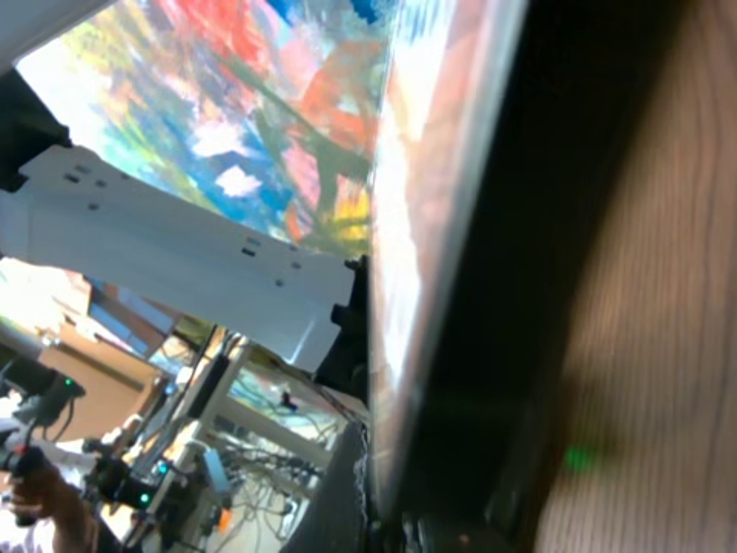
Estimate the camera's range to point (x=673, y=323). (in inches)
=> 12.4 inches
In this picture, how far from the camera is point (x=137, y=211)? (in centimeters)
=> 28.2 centimeters
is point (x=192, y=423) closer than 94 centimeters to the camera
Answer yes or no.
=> no
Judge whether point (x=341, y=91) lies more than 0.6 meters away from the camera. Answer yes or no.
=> yes
